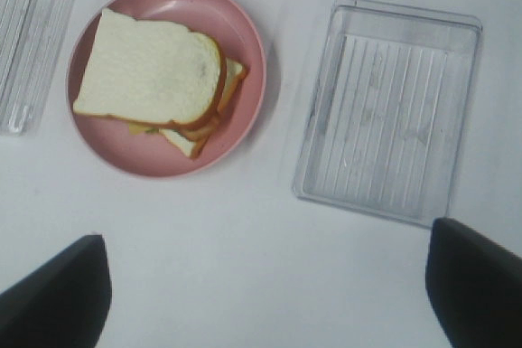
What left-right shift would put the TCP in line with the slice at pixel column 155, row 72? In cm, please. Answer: About 8.9 centimeters left.
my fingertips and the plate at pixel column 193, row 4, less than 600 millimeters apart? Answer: yes
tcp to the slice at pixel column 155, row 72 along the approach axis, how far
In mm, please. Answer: 314 millimeters.
